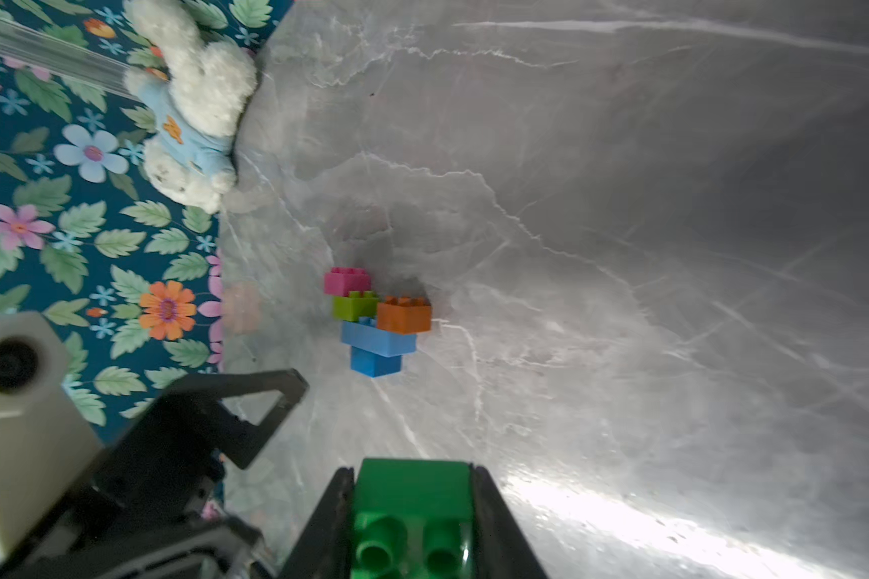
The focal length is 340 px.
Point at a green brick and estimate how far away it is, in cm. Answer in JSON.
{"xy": [408, 501], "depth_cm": 8.3}
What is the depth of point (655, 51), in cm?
16.7
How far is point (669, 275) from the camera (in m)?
0.163
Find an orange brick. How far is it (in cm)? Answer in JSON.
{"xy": [404, 314], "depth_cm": 24.9}
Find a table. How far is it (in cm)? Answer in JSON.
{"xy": [582, 209], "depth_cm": 19.1}
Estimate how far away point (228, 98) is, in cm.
48.4
